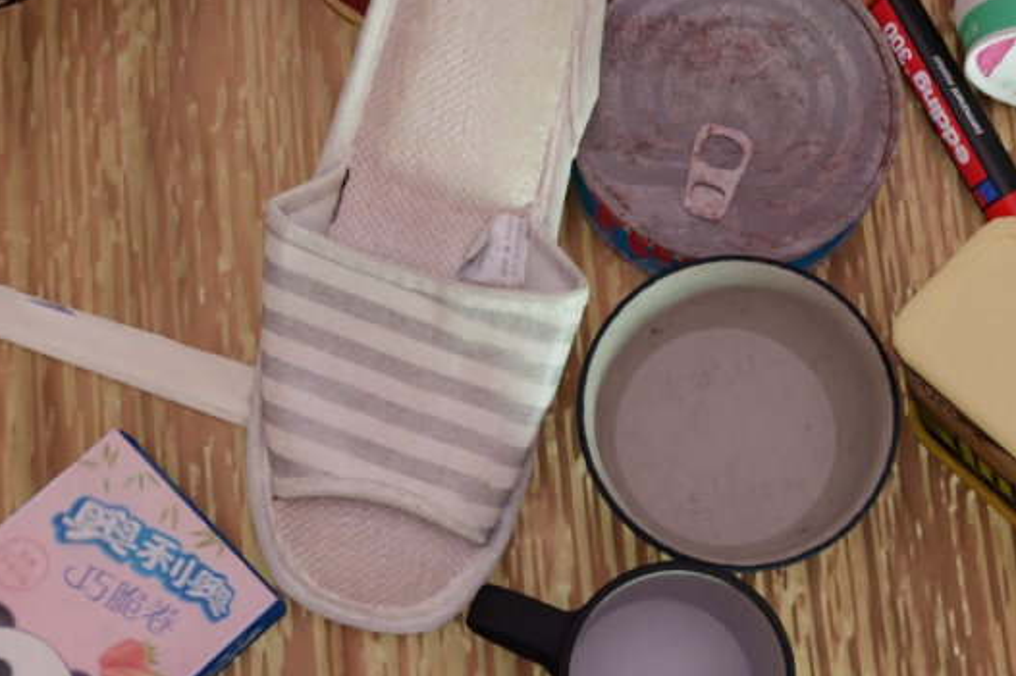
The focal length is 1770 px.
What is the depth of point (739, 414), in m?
0.626
